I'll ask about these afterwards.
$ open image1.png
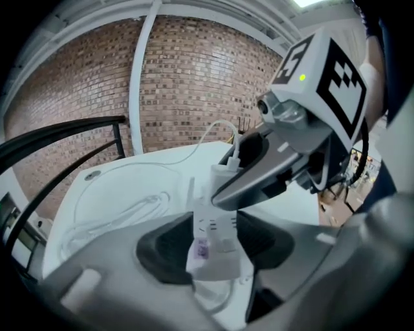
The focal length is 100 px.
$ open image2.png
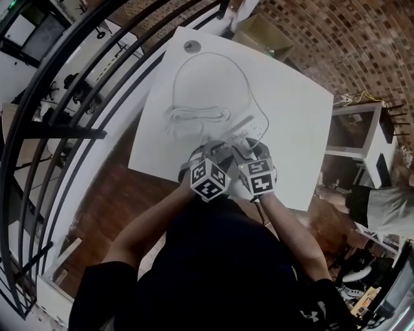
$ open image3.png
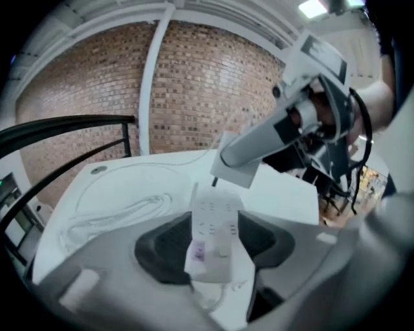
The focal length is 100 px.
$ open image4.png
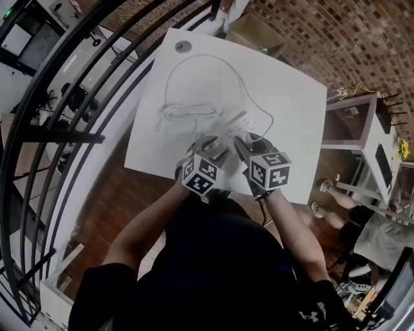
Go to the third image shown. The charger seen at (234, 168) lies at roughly 0.105 metres from the camera.
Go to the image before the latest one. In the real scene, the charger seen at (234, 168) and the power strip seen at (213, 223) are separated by 0.082 metres, point to point.
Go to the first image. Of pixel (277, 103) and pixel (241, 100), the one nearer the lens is pixel (277, 103).
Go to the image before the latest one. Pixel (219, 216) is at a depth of 0.136 metres.
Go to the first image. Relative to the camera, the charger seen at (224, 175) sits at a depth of 0.122 metres.
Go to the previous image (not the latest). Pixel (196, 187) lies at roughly 0.246 metres from the camera.
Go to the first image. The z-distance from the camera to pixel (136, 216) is 0.124 metres.
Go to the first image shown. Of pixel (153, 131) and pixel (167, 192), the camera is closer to pixel (167, 192).
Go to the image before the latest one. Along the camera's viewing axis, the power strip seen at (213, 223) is 0.124 metres out.
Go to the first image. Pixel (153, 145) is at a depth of 1.044 metres.
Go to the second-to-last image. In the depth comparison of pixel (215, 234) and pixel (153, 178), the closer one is pixel (215, 234).
